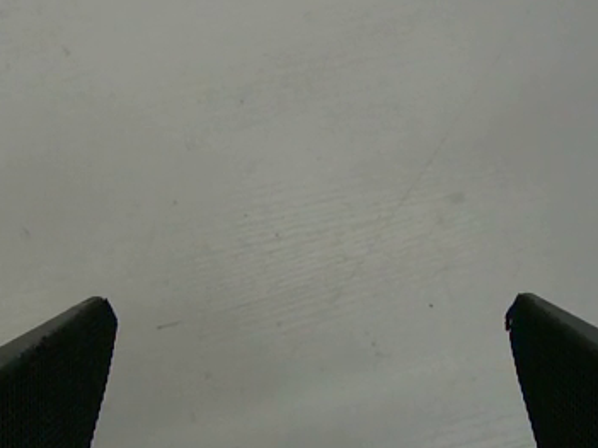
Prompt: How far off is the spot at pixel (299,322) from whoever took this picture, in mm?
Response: 314 mm.

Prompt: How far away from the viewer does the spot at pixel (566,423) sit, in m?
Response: 0.118 m.

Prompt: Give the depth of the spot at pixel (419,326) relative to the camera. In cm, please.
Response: 31.2 cm.

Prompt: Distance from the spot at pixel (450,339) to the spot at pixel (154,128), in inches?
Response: 6.9 in.

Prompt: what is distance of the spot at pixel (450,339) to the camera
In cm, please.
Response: 31.0 cm.

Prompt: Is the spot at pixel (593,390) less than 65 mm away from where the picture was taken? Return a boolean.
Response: False

